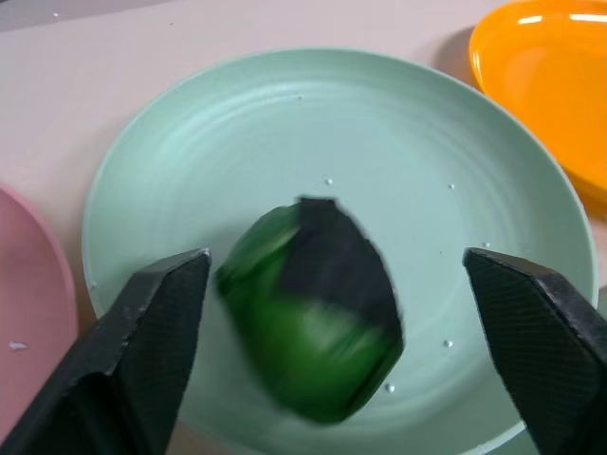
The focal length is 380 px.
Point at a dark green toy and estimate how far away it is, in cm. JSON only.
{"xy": [304, 286], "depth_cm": 9.5}
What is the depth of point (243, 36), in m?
0.25
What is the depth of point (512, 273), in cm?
8.1
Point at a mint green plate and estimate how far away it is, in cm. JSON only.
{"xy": [441, 175], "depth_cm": 18.2}
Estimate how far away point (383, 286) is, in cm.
10.1
